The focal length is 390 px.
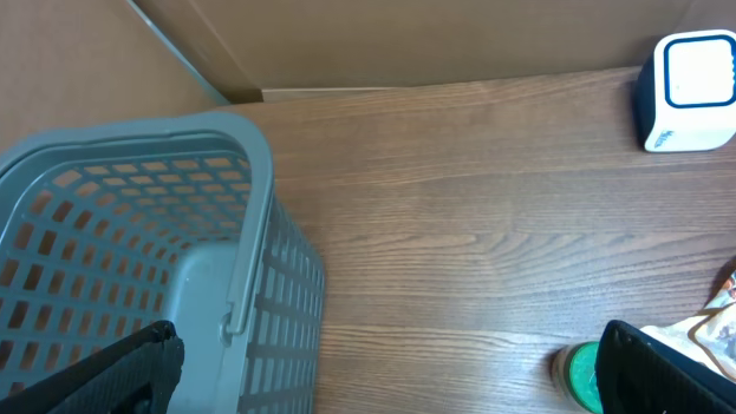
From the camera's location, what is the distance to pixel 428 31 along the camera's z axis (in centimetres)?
55.5

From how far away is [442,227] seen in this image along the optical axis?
1.728 ft

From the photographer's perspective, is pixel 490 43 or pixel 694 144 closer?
pixel 694 144

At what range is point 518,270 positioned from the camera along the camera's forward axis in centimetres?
48.2

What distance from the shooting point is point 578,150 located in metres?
0.522

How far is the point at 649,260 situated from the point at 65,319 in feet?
2.143

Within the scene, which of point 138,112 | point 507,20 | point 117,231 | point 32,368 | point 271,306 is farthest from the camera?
point 138,112

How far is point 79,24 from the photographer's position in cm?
51.2

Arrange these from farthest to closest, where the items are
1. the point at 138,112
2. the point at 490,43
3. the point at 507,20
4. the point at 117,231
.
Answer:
1. the point at 138,112
2. the point at 490,43
3. the point at 507,20
4. the point at 117,231

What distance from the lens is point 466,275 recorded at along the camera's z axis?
0.495 meters

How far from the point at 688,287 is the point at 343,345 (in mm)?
412

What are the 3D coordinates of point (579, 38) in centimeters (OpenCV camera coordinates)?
(29.4, -23.5, 52.9)

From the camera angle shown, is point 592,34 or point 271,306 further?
point 592,34

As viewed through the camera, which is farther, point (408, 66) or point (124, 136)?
point (408, 66)

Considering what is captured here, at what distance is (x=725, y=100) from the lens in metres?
0.435

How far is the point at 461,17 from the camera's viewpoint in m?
0.526

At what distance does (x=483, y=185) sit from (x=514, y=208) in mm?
52

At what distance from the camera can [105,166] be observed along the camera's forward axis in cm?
37.0

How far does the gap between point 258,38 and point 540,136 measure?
45.9 centimetres

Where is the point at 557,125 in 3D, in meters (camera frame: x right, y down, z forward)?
(0.269, -0.116, 0.543)

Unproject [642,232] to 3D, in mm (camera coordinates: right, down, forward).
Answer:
(335, 32, 464)

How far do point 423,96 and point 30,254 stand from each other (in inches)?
20.84

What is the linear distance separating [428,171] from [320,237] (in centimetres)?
18.5
